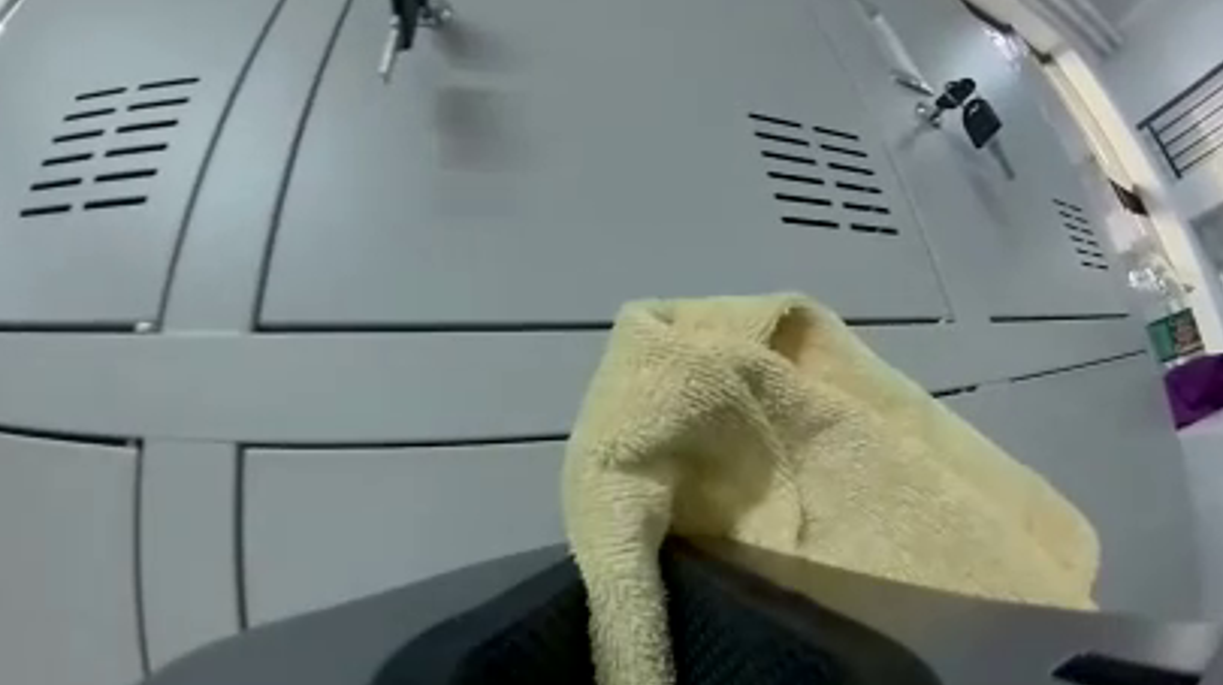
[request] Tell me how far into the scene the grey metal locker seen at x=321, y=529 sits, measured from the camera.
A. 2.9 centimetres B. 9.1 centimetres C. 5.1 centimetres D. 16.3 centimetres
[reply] B
